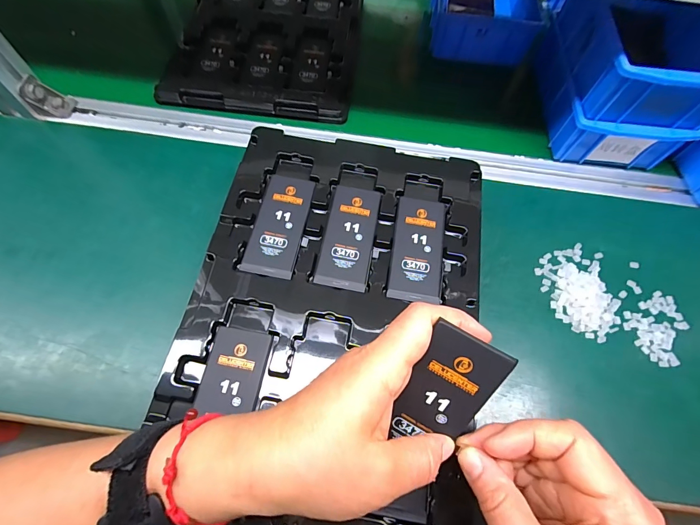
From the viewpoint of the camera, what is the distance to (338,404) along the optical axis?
16.2cm

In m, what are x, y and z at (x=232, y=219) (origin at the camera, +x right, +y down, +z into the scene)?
(-0.103, -0.037, 0.316)

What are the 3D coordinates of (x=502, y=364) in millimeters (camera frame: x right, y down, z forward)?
(76, 51, 179)

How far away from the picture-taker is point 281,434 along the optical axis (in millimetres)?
162

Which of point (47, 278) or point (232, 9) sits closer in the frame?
point (47, 278)

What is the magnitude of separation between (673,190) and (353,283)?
0.42 metres

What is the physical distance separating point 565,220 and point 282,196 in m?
0.30

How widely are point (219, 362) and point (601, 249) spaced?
385mm

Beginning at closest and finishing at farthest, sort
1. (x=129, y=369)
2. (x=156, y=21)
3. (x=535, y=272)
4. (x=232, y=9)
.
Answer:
(x=129, y=369), (x=535, y=272), (x=232, y=9), (x=156, y=21)

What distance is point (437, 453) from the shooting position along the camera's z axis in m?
0.18

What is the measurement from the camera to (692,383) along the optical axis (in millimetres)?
328

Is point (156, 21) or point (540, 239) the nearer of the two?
point (540, 239)

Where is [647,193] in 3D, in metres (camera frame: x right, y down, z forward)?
(0.347, -0.081, 0.420)

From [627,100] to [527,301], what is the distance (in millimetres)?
216

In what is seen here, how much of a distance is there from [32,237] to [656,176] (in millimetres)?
683

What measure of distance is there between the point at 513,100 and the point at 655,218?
24.9 cm

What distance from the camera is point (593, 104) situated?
14.16 inches

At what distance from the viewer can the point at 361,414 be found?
160 mm

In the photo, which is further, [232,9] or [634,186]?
[232,9]

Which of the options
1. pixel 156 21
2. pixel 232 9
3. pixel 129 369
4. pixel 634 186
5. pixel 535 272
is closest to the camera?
pixel 129 369

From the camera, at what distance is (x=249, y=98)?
1.402 feet

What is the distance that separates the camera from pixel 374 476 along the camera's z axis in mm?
156

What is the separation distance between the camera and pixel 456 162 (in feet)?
1.14
